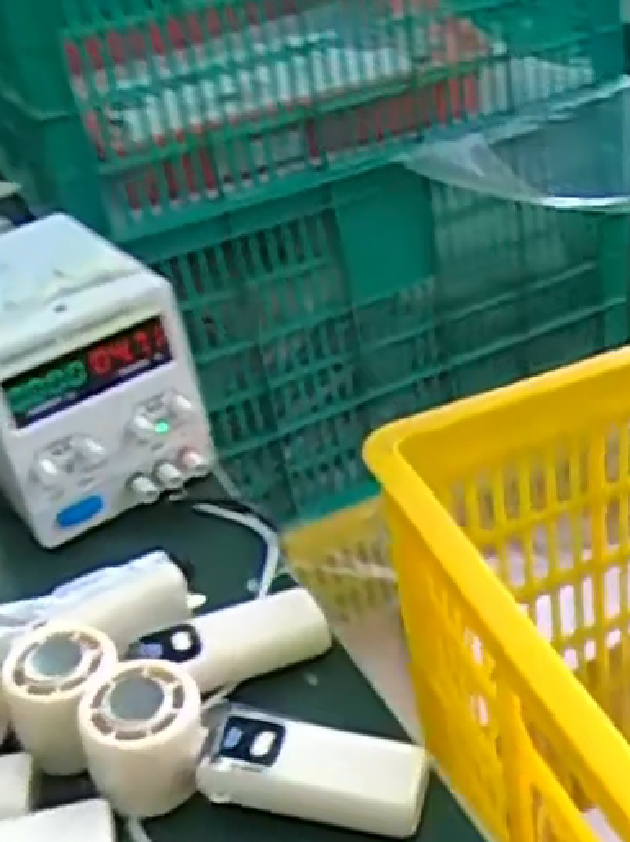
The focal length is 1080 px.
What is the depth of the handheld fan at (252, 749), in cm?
52.0
